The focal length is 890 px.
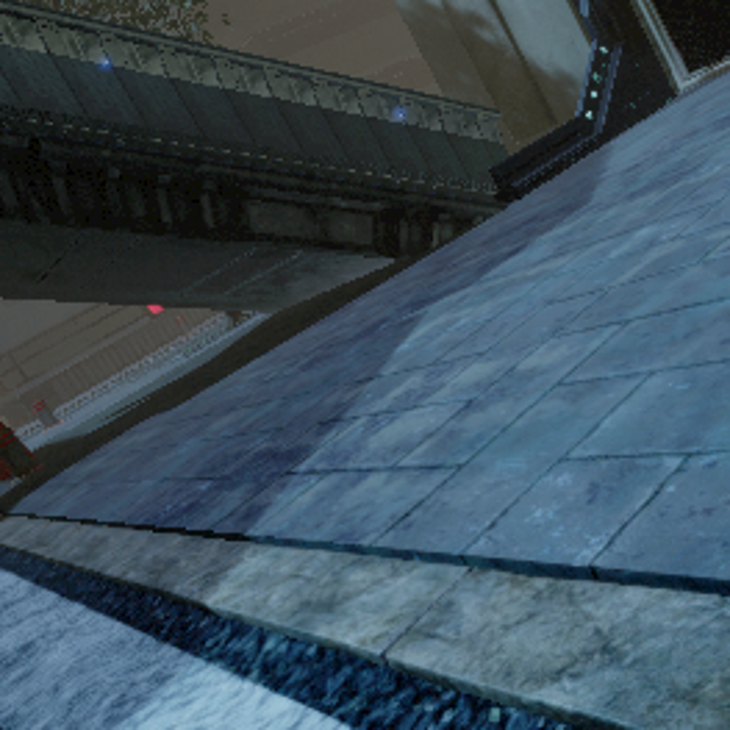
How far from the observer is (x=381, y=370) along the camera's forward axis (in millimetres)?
4474

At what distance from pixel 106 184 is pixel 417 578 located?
6454mm

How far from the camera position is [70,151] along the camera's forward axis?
282 inches

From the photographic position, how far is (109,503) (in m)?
5.26

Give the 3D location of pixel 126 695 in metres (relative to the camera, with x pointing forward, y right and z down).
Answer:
(2.49, -0.61, 0.87)

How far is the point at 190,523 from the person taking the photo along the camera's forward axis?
12.1 feet

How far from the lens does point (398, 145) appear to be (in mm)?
9248

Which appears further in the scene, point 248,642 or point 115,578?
point 115,578

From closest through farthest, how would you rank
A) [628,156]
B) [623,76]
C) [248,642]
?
[248,642], [628,156], [623,76]

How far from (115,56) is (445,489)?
6.72 m

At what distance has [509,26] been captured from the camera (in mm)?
12711

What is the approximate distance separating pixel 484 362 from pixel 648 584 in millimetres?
2007

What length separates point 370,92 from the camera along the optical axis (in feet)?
29.5

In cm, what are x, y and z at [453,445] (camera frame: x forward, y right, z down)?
(269, 28, 24)

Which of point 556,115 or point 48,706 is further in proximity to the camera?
point 556,115

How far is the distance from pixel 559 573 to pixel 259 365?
6289 mm

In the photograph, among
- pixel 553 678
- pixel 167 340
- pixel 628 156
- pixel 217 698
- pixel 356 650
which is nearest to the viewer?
pixel 553 678

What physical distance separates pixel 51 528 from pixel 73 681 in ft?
10.3

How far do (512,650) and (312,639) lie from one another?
699 millimetres

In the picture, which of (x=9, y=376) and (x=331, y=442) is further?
(x=9, y=376)

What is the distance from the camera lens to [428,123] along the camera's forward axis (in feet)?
31.0

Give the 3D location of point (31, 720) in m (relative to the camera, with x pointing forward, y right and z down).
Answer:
(2.73, -0.93, 1.01)

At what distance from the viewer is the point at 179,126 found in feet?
26.8
